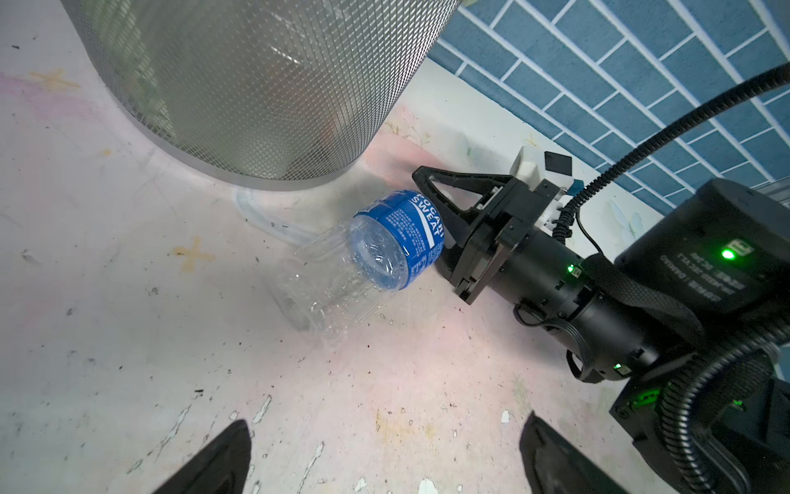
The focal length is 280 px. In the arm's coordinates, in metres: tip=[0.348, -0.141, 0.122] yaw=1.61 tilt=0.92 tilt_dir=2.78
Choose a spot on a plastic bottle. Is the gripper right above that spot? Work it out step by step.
Plastic bottle: pixel (399, 252)
Spot straight below the gripper: (305, 407)
Gap right in the picture ≈ 0.046 m
Gap up in the picture ≈ 0.094 m
Picture right, in the arm's axes = (cos(yaw), sin(yaw)) = (cos(1.61), sin(1.61)) = (-0.039, 0.999)
Picture up, in the arm's axes = (-sin(yaw), cos(yaw)) = (-0.999, -0.039)
Move = gap right · picture right + gap up · picture up = 0.046 · (-0.039, 0.999) + 0.094 · (-0.999, -0.039) = (-0.096, 0.042) m
Target = tip + move = (0.348, -0.141) + (-0.096, 0.042) = (0.252, -0.099) m
Length of the move = √((-0.096)² + 0.042²) = 0.105 m
Lined up (within 0.02 m)? 0.105 ≥ 0.02, so no
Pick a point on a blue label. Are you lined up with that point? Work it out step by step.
Blue label: pixel (404, 211)
Spot straight below the gripper: (305, 407)
Gap right in the picture ≈ 0.046 m
Gap up in the picture ≈ 0.120 m
Picture right, in the arm's axes = (cos(yaw), sin(yaw)) = (cos(1.61), sin(1.61)) = (-0.039, 0.999)
Picture up, in the arm's axes = (-sin(yaw), cos(yaw)) = (-0.999, -0.039)
Move = gap right · picture right + gap up · picture up = 0.046 · (-0.039, 0.999) + 0.120 · (-0.999, -0.039) = (-0.122, 0.041) m
Target = tip + move = (0.348, -0.141) + (-0.122, 0.041) = (0.226, -0.100) m
Length of the move = √((-0.122)² + 0.041²) = 0.129 m
Lined up (within 0.02 m)? 0.129 ≥ 0.02, so no
